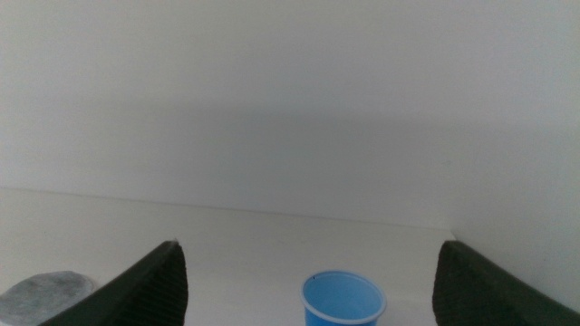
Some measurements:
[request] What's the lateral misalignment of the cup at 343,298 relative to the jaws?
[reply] right: 42mm
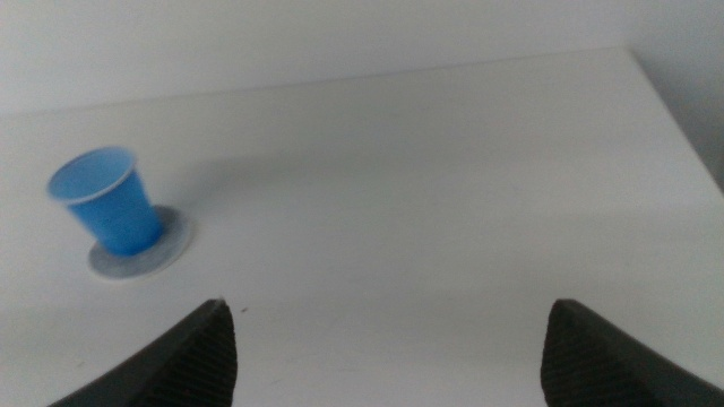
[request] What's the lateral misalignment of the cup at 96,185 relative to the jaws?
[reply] left: 223mm
